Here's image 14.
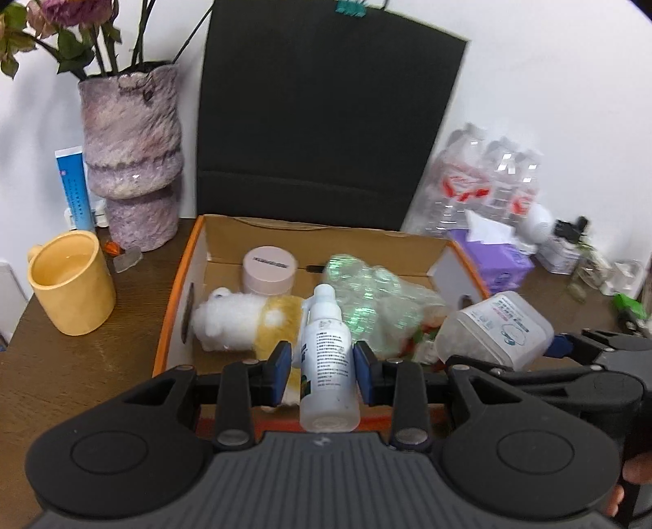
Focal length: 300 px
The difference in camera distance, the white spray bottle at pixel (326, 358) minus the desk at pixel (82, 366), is -9.1 centimeters.
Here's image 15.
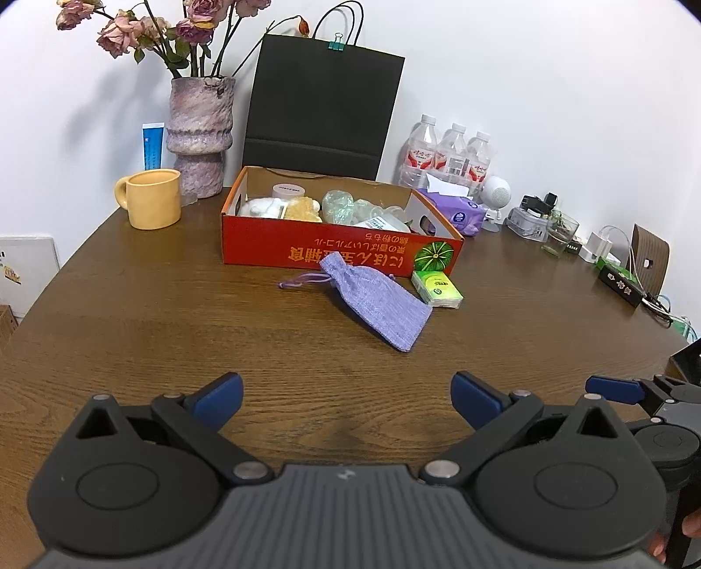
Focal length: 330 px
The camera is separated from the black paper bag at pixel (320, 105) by 49.5 centimeters.
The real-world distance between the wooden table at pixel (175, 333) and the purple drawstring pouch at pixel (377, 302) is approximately 20.9 centimeters.
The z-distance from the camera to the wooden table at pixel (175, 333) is 28.8 centimeters.
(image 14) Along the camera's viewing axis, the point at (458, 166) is 39.3 centimeters out.
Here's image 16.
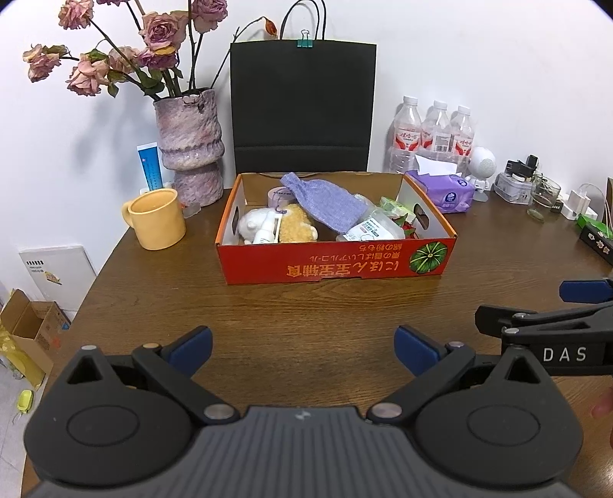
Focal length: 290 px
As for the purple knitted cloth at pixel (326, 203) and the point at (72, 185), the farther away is the point at (72, 185).
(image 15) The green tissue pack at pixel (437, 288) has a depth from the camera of 41.3 centimeters.
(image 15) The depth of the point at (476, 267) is 53.9 centimeters.
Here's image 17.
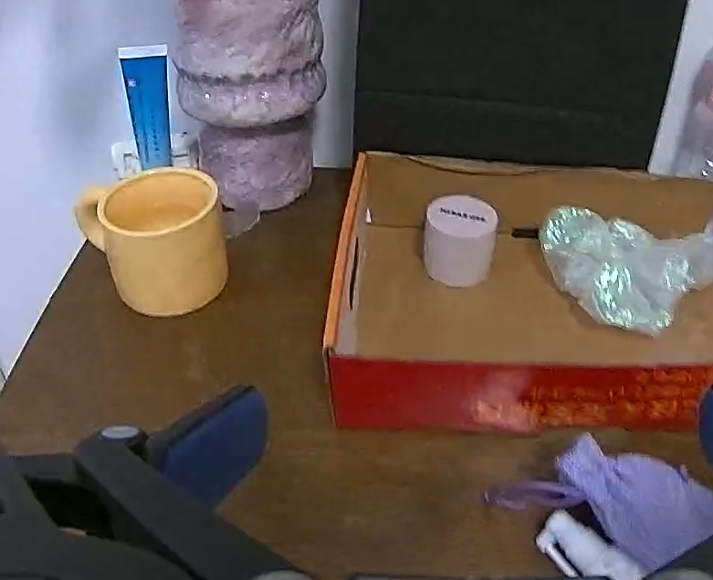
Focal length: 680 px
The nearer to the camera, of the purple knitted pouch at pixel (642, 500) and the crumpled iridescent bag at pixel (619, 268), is the purple knitted pouch.
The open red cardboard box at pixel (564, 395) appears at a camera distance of 38.5 centimeters.
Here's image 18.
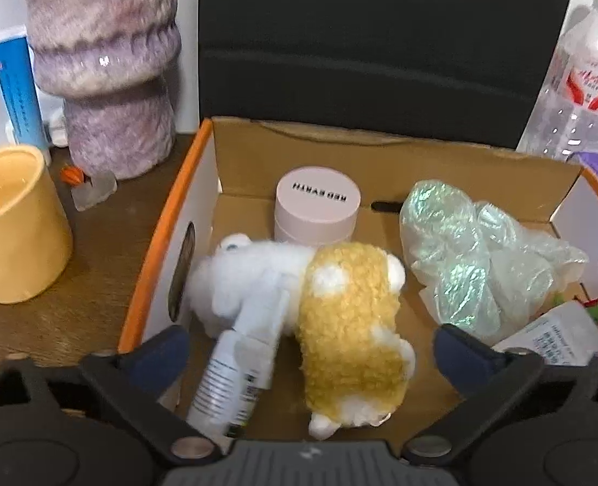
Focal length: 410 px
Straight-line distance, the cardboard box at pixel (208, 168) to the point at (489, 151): 21.3 centimeters.
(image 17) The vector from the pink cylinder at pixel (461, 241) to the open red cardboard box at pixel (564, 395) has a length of 15.5 centimeters.
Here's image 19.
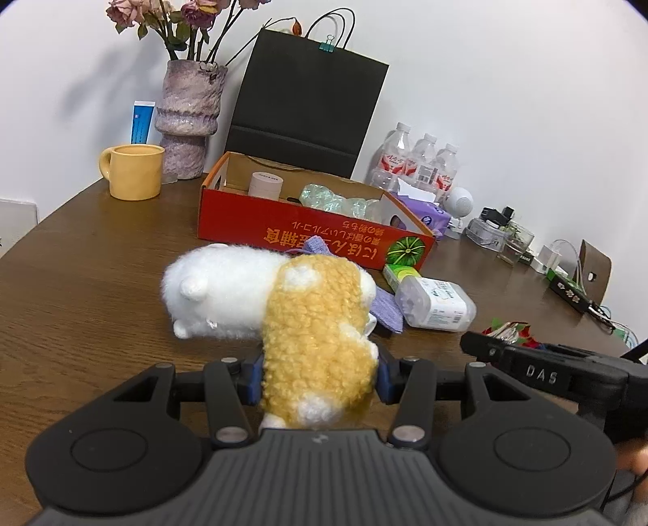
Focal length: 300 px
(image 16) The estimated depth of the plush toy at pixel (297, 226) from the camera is 40.2 centimeters.
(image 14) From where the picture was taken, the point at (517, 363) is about 15.4 centimeters away.
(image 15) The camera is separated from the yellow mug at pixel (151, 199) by 41.4 centimeters.
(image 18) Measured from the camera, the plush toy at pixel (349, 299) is 19.8 centimeters away.
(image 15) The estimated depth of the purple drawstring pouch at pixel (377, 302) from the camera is 34.4 centimeters.
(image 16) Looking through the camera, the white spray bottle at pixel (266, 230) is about 40.3 centimeters away.
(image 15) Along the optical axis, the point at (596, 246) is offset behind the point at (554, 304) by 25.3 centimeters.
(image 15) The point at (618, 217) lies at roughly 86.6 centimeters from the camera.
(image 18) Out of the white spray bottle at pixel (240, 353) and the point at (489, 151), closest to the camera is the white spray bottle at pixel (240, 353).
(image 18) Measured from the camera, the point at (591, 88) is 30.0 centimeters away.
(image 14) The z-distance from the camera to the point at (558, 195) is 50.0 centimeters.
